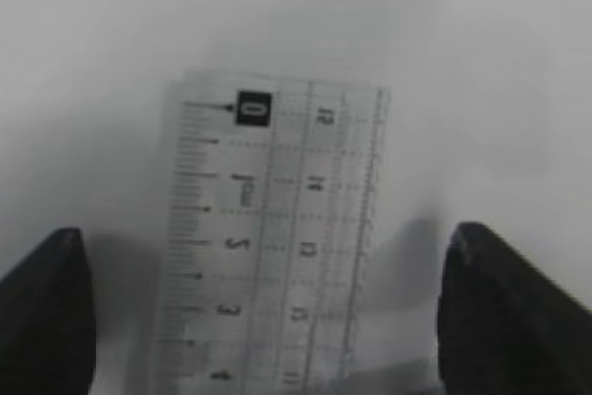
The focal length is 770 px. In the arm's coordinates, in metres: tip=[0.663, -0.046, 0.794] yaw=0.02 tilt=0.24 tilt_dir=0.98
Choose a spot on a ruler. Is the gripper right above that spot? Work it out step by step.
Ruler: at (276, 260)
Going straight down, the gripper lands at: (261, 243)
Gap right in the picture ≈ 0.003 m
Gap up in the picture ≈ -0.003 m
Picture right, in the arm's axes = (cos(yaw), sin(yaw)) = (cos(0.02), sin(0.02)) = (1.000, 0.020)
Picture up, in the arm's axes = (-sin(yaw), cos(yaw)) = (-0.020, 1.000)
Move = gap right * picture right + gap up * picture up = 0.003 * (1.000, 0.020) + (-0.003) * (-0.020, 1.000) = (0.003, -0.003) m
Target = tip + move = (0.663, -0.046) + (0.003, -0.003) = (0.666, -0.049) m
Length of the move = sqrt(0.003^2 + (-0.003)^2) = 0.004 m
Lined up (within 0.02 m)? 0.004 < 0.02, so yes
